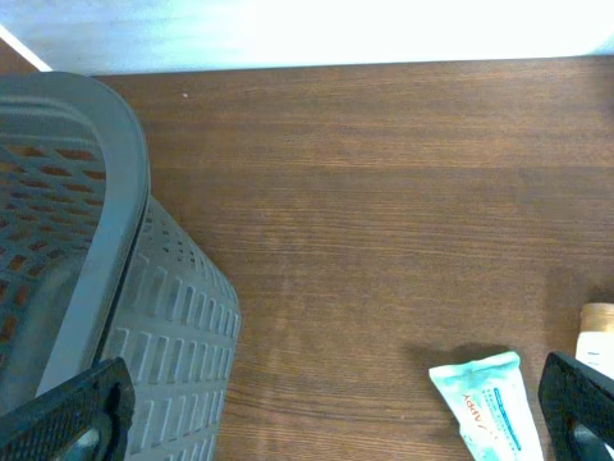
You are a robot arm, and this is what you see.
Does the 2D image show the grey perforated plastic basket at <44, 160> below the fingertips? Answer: no
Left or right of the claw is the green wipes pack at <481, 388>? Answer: right
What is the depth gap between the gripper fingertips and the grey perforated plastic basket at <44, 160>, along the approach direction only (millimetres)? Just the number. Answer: 186
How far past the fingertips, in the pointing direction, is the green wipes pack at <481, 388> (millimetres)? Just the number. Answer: 193
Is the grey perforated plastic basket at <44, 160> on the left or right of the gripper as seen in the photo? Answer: left
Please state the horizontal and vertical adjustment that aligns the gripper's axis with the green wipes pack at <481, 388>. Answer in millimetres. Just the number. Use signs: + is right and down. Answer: 123, 209
